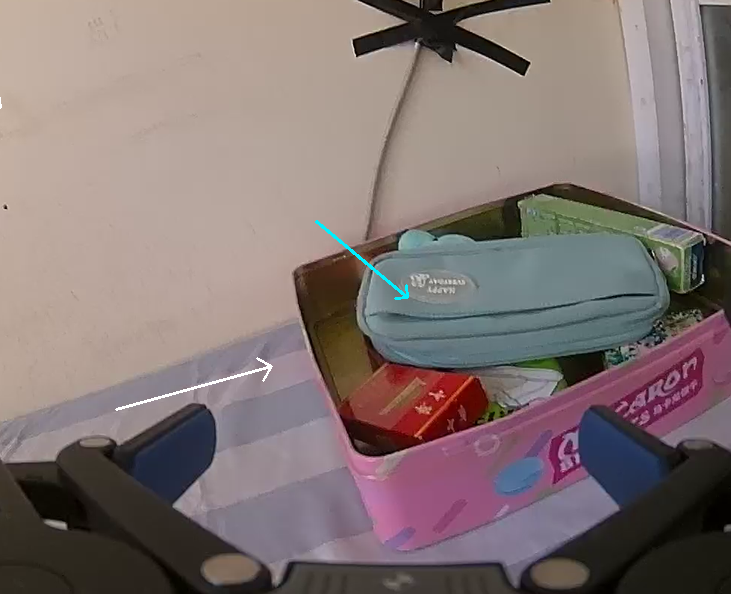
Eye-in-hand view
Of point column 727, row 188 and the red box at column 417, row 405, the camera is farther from point column 727, row 188.
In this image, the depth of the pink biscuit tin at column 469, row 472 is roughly 0.263 meters.
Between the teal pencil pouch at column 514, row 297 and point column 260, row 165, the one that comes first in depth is the teal pencil pouch at column 514, row 297.
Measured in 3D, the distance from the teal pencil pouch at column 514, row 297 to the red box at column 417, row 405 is 0.114 meters.
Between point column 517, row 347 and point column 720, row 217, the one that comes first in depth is point column 517, row 347.
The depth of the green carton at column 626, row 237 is 0.385 meters.
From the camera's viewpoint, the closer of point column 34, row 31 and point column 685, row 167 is point column 34, row 31.
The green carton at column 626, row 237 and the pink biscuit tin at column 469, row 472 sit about 0.232 meters from each other.
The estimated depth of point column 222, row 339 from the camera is 0.568 meters.
